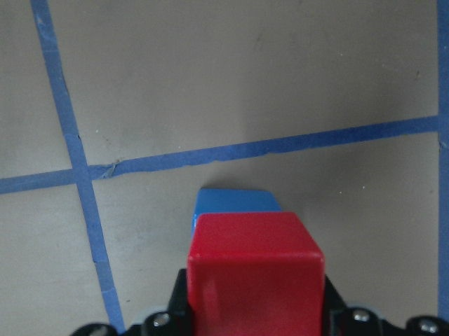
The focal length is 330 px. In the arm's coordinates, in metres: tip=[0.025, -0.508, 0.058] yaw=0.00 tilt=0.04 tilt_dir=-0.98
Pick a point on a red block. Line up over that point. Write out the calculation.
Red block: at (256, 264)
Spot straight below the gripper: (249, 285)
Offset right in the picture ≈ -0.001 m
Offset up in the picture ≈ 0.029 m
Picture right, in the arm's axes = (cos(yaw), sin(yaw)) = (cos(0.00), sin(0.00)) = (1.000, 0.000)
Picture up, in the arm's axes = (-sin(yaw), cos(yaw)) = (0.000, 1.000)
Move = offset right · picture right + offset up · picture up = -0.001 · (1.000, 0.000) + 0.029 · (0.000, 1.000) = (-0.001, 0.029) m
Goal = tip + move = (0.025, -0.508) + (-0.001, 0.029) = (0.024, -0.479) m
Length of the move = √((-0.001)² + 0.029²) = 0.029 m
Lined up already (within 0.02 m)? 0.029 ≥ 0.02, so no
